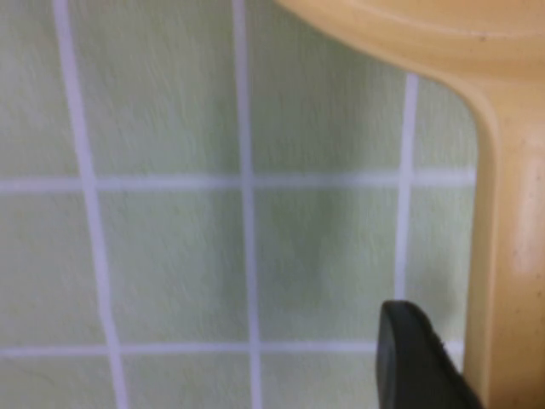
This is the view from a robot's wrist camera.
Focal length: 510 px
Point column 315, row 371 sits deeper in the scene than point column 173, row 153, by 2 centimetres.
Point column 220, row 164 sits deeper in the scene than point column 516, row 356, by 4 centimetres.
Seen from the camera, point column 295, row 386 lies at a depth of 15 centimetres.
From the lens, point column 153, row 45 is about 12 centimetres away.
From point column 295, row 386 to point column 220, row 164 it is 7 centimetres.
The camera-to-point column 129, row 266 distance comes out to 14 centimetres.
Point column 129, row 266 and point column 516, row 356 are 10 centimetres apart.
